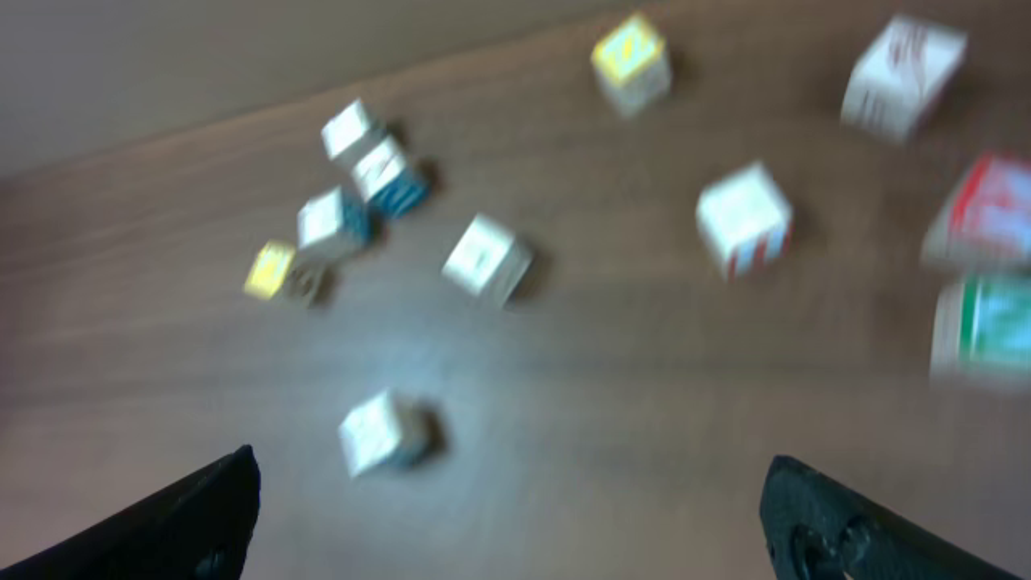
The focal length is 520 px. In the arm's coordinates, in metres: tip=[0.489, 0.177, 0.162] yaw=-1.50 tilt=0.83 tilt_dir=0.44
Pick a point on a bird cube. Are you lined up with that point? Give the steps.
Bird cube: pixel (904, 71)
Where the gripper would land if it went straight down: (644, 473)
Offset right in the image ≈ 0.127 m
Offset up in the image ≈ 0.161 m
Image right, in the arm's axes = (cos(yaw), sin(yaw)) = (cos(-1.50), sin(-1.50)) = (0.071, -0.997)
Image up, in the arm's axes = (-sin(yaw), cos(yaw)) = (0.997, 0.071)
Move = offset right × image right + offset up × image up = 0.127 × (0.071, -0.997) + 0.161 × (0.997, 0.071) = (0.170, -0.115) m
New position = tip + move = (0.489, 0.177) + (0.170, -0.115) = (0.659, 0.062) m
Distance to move = √(0.170² + (-0.115)²) = 0.205 m
Lined up (within 0.02 m)? 0.205 ≥ 0.02, so no
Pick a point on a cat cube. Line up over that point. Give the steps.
Cat cube: pixel (488, 263)
Where the gripper would land if it went straight down: (644, 473)
Offset right in the image ≈ -0.068 m
Offset up in the image ≈ 0.103 m
Image right, in the arm's axes = (cos(yaw), sin(yaw)) = (cos(-1.50), sin(-1.50)) = (0.071, -0.997)
Image up, in the arm's axes = (-sin(yaw), cos(yaw)) = (0.997, 0.071)
Move = offset right × image right + offset up × image up = -0.068 × (0.071, -0.997) + 0.103 × (0.997, 0.071) = (0.098, 0.075) m
New position = tip + move = (0.489, 0.177) + (0.098, 0.075) = (0.587, 0.252) m
Distance to move = √(0.098² + 0.075²) = 0.123 m
Lined up before the move (within 0.02 m)? 0.123 ≥ 0.02, so no
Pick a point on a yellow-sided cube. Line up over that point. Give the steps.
Yellow-sided cube: pixel (632, 58)
Where the gripper would land if it went straight down: (644, 473)
Offset right in the image ≈ 0.015 m (as if seen from straight overhead; perspective puts the point's pixel left of the landing spot)
Offset up in the image ≈ 0.207 m
Image right, in the arm's axes = (cos(yaw), sin(yaw)) = (cos(-1.50), sin(-1.50)) = (0.071, -0.997)
Image up, in the arm's axes = (-sin(yaw), cos(yaw)) = (0.997, 0.071)
Move = offset right × image right + offset up × image up = 0.015 × (0.071, -0.997) + 0.207 × (0.997, 0.071) = (0.207, 0.000) m
New position = tip + move = (0.489, 0.177) + (0.207, 0.000) = (0.696, 0.177) m
Distance to move = √(0.207² + 0.000²) = 0.207 m
Lined up before the move (within 0.02 m)? 0.207 ≥ 0.02, so no
